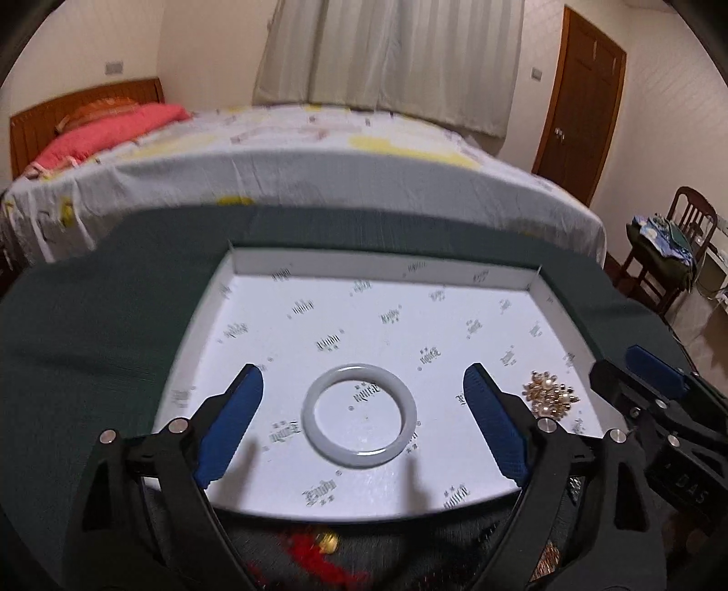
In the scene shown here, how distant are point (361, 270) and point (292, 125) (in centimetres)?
67.9

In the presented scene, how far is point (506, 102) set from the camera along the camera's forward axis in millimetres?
1385

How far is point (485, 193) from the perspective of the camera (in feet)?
1.48

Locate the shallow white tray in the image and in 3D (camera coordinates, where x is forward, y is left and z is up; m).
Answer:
(386, 268), at (0.260, -0.021, 0.024)

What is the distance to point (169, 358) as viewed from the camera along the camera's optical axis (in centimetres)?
16.9

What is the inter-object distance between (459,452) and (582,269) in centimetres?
44.7

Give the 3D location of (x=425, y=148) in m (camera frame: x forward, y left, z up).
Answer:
(0.548, -0.133, 0.320)

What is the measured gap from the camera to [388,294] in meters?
0.25

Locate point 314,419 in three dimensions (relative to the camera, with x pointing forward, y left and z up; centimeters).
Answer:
(14.9, 2.9, -7.3)

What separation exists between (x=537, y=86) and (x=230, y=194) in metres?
2.17

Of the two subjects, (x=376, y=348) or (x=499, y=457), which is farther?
(x=376, y=348)

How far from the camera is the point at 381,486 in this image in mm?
128

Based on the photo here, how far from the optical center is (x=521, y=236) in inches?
18.43

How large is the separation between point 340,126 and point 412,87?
1.04 meters

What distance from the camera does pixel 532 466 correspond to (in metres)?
0.06

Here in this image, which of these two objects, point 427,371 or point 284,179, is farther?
point 284,179

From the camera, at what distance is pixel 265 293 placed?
23.5cm

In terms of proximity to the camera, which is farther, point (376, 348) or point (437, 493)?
point (376, 348)
